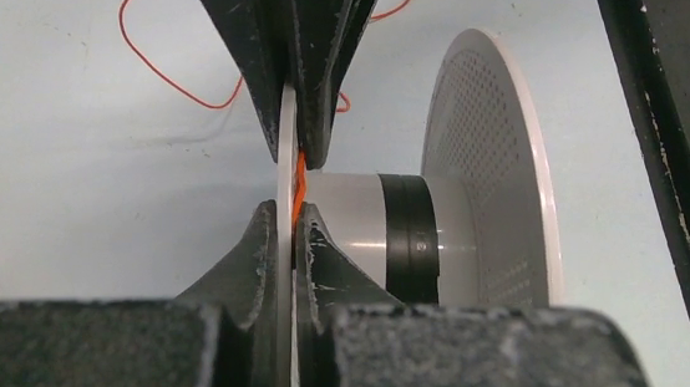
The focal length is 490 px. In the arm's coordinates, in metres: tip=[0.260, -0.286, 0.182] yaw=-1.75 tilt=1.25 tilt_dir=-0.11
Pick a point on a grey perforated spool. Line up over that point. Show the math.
Grey perforated spool: pixel (483, 143)
Where the gripper would land: (289, 214)
Error right in the image ≈ 0.064 m
Error up in the image ≈ 0.027 m
Image right, in the arm's axes = (cos(yaw), sin(yaw)) = (cos(-1.75), sin(-1.75)) = (-0.178, -0.984)
Image up, in the arm's axes = (-sin(yaw), cos(yaw)) = (0.984, -0.178)
Move = error right × image right + error up × image up = 0.064 × (-0.178, -0.984) + 0.027 × (0.984, -0.178) = (0.015, -0.068) m
Goal = tip + move = (0.260, -0.286) + (0.015, -0.068) = (0.275, -0.354) m
Length of the move = √(0.015² + (-0.068)²) = 0.070 m
Lined up before moving (within 0.02 m)? 0.070 ≥ 0.02, so no
